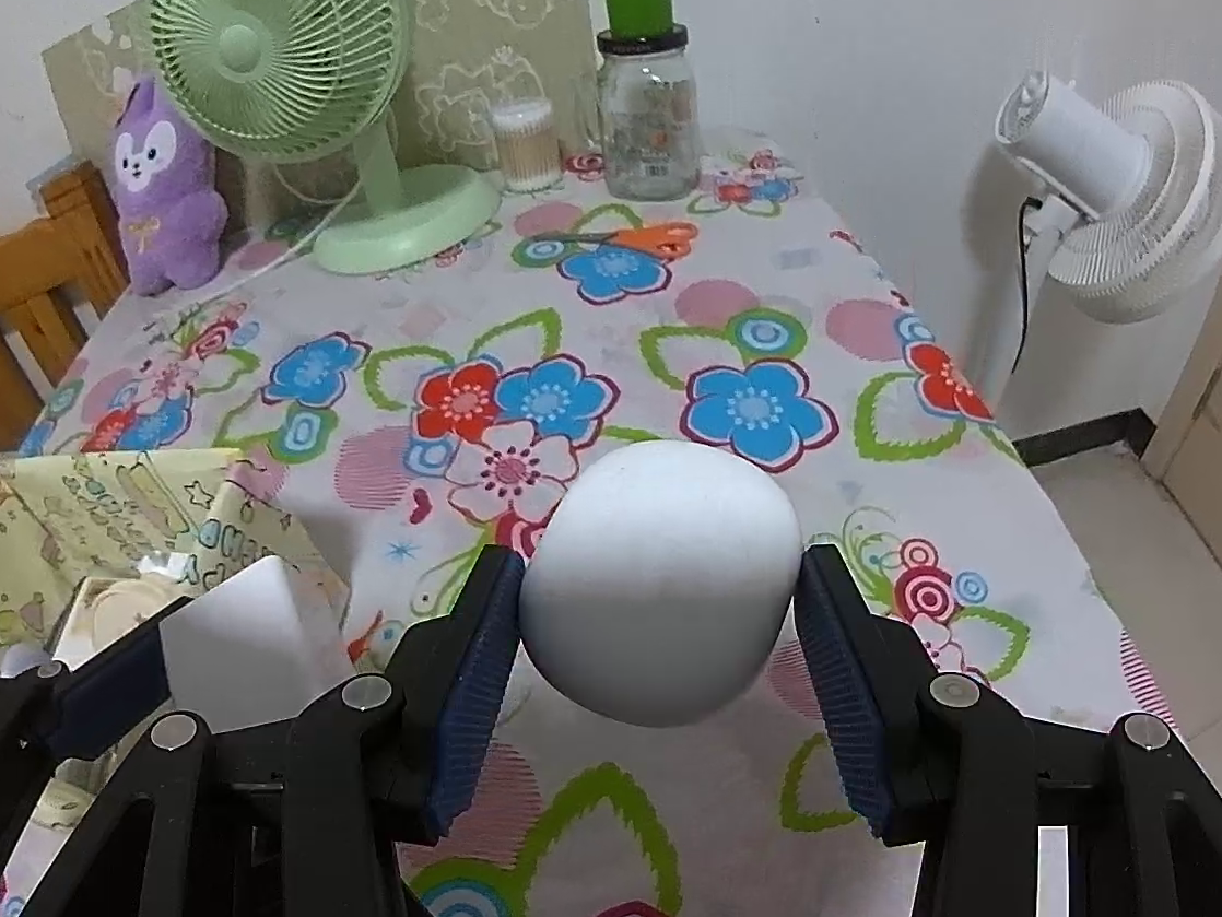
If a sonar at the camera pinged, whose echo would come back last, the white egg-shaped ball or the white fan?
the white fan
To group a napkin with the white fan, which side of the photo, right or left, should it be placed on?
right
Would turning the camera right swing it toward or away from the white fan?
toward
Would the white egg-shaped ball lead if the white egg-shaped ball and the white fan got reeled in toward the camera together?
yes
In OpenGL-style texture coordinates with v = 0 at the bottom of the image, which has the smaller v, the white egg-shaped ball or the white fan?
the white egg-shaped ball
